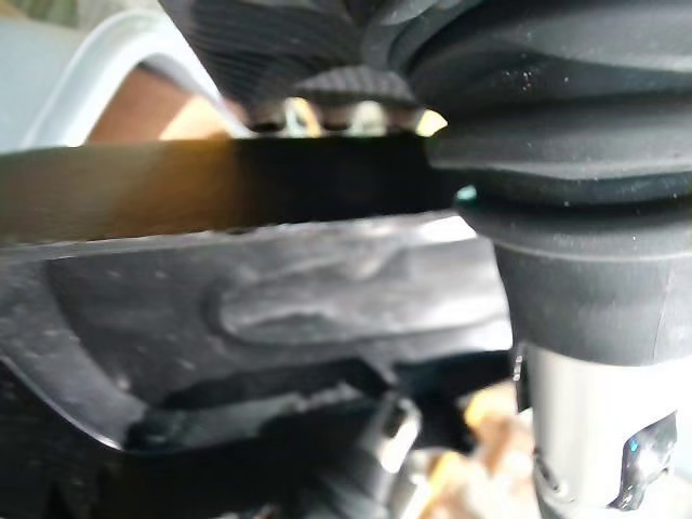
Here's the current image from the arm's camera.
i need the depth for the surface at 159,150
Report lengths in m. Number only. 0.104
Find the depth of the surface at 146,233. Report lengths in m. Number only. 0.075
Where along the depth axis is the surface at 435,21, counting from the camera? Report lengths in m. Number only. 0.054
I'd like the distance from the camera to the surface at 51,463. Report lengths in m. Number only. 0.201
